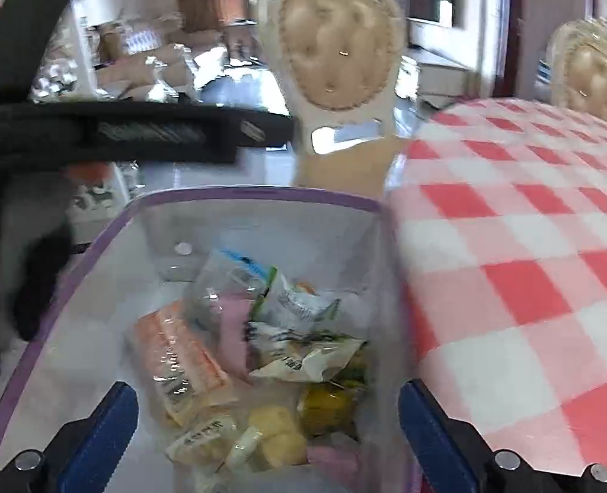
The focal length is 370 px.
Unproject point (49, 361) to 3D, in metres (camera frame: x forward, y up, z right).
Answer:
(0.208, -0.079, -0.183)

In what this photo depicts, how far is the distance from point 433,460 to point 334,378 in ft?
0.698

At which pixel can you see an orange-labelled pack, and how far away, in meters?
(185,363), 0.264 meters

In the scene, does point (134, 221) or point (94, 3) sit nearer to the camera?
point (134, 221)

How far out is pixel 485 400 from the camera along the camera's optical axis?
0.519 ft

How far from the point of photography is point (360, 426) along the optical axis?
0.260m

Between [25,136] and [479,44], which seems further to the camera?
[479,44]

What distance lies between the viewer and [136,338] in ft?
0.957

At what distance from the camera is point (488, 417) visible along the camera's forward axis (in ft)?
0.493

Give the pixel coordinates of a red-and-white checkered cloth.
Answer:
[594,280]

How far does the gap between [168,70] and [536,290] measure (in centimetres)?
331.0

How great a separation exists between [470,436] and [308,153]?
104.3 cm

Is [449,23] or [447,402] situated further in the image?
[449,23]

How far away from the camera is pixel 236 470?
220 millimetres

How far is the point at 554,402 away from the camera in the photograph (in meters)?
0.152

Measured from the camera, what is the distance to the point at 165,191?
0.343 metres

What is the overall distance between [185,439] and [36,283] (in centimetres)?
18.0

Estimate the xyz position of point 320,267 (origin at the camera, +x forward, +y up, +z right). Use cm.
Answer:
(38.6, -2.2, 1.8)

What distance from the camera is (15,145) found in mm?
80
